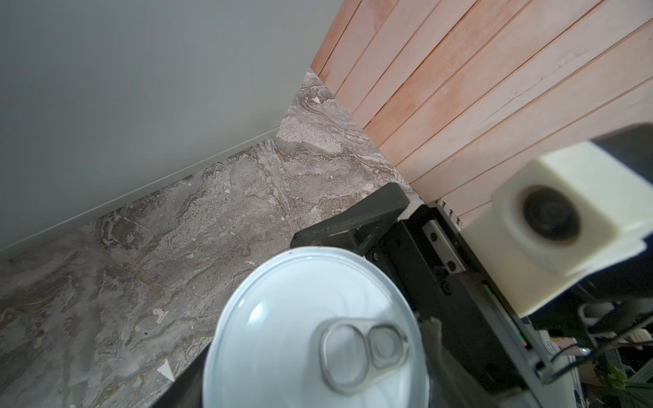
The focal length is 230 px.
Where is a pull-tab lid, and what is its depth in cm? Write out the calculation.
Location: (318, 340)
Edges: (217, 327), (417, 327)
Size in pixels = 417 - 217 = 200 px
Real size: about 7.3 cm
Distance from the camera = focal length * real size / size in pixels = 230 * 7.3 / 200 = 8.4 cm
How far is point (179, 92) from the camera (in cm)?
18.6
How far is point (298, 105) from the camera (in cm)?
47.6
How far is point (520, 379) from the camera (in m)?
0.098
